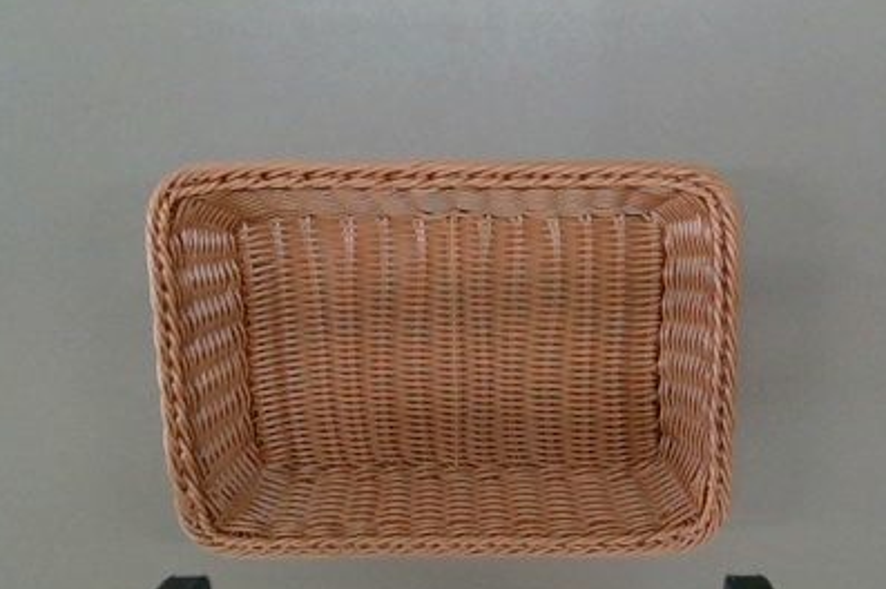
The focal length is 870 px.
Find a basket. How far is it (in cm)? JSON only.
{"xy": [420, 358], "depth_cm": 57.0}
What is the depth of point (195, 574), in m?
0.60
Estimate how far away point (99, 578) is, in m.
0.60
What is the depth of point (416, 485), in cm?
57.6
